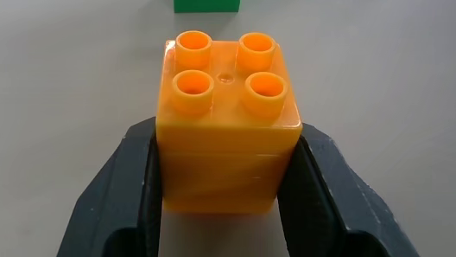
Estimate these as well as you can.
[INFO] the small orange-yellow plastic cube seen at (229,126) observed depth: 2.9 inches
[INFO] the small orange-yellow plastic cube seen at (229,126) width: 1.2 inches
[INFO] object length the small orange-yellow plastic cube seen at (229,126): 1.8 inches
